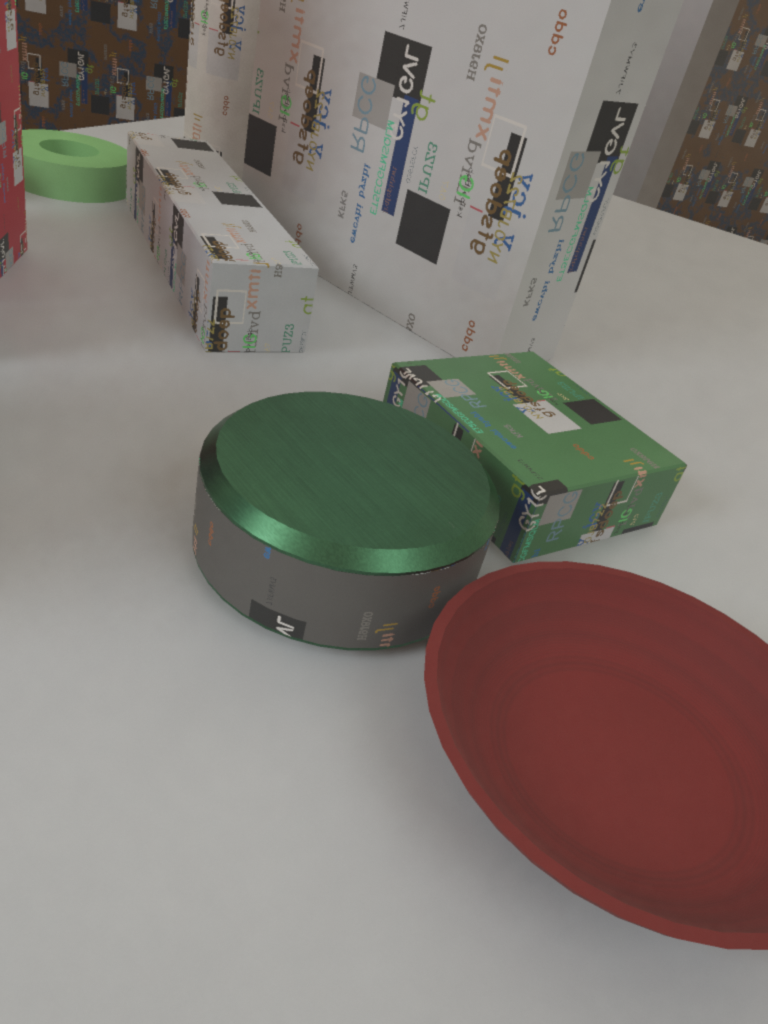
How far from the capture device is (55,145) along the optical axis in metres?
0.464

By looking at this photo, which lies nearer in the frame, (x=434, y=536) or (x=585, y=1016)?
(x=585, y=1016)

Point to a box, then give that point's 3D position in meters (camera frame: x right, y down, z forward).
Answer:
[219,247], at (-0.066, -0.106, 0.321)

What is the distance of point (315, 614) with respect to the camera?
19.9 cm

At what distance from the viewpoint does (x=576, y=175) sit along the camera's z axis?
0.328 m

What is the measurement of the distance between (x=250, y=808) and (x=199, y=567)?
72 mm

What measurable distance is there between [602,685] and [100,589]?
13.7 cm

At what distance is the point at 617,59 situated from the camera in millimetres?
304

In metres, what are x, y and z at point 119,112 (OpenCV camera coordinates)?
(-0.756, -1.142, 2.283)

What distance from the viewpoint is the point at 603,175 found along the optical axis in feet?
1.123

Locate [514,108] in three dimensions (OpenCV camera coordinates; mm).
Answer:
(52, -162, 320)

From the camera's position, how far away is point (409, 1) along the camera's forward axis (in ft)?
1.113

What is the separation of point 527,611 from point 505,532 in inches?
1.71

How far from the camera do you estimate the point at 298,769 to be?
0.589 ft

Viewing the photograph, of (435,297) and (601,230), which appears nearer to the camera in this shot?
(435,297)

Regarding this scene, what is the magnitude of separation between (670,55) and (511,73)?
1.605 metres

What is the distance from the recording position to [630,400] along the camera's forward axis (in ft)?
1.260

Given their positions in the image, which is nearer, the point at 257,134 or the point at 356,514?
the point at 356,514
